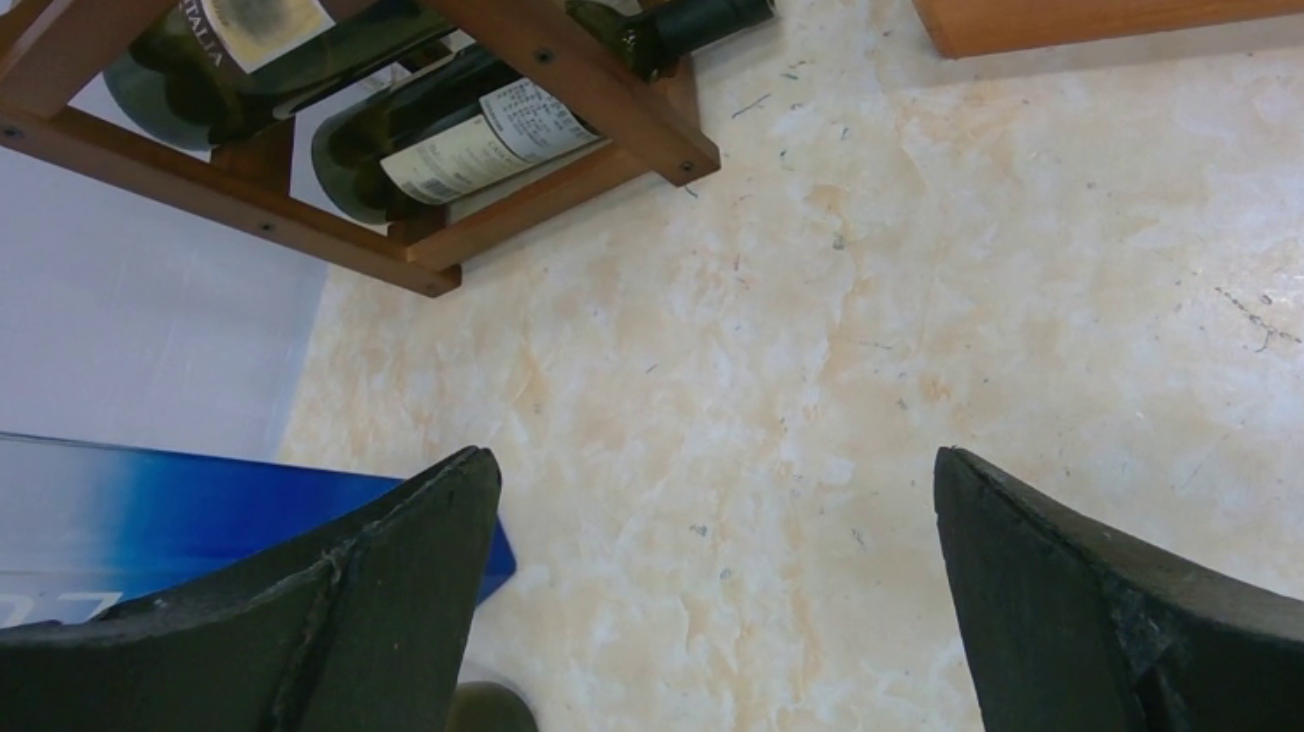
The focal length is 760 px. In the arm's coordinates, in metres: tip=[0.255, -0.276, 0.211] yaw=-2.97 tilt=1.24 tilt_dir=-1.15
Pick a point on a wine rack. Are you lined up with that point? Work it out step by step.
Wine rack: pixel (34, 53)
Spot straight below the gripper: (993, 535)
Offset right in the image: about -0.267 m
Offset up in the image: about 0.174 m
Image right, in the arm's axes = (cos(yaw), sin(yaw)) = (cos(-2.97), sin(-2.97)) = (-0.985, -0.171)
Image up, in the arm's axes = (-sin(yaw), cos(yaw)) = (0.171, -0.985)
Move = offset right * image right + offset up * image up = -0.267 * (-0.985, -0.171) + 0.174 * (0.171, -0.985) = (0.293, -0.126) m
Target = tip + move = (0.255, -0.276) + (0.293, -0.126) = (0.548, -0.402) m
Length of the move = sqrt(0.293^2 + (-0.126)^2) = 0.319 m
Lined up (within 0.02 m)? 0.319 >= 0.02, so no
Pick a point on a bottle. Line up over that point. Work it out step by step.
Bottle: pixel (454, 129)
Spot straight below the gripper: (993, 535)
Offset right in the image: about -0.246 m
Offset up in the image: about 0.228 m
Image right, in the arm's axes = (cos(yaw), sin(yaw)) = (cos(-2.97), sin(-2.97)) = (-0.985, -0.171)
Image up, in the arm's axes = (-sin(yaw), cos(yaw)) = (0.171, -0.985)
Move = offset right * image right + offset up * image up = -0.246 * (-0.985, -0.171) + 0.228 * (0.171, -0.985) = (0.281, -0.183) m
Target = tip + move = (0.255, -0.276) + (0.281, -0.183) = (0.536, -0.459) m
Length of the move = sqrt(0.281^2 + (-0.183)^2) = 0.335 m
Lined up before moving (within 0.02 m)? 0.335 >= 0.02, so no
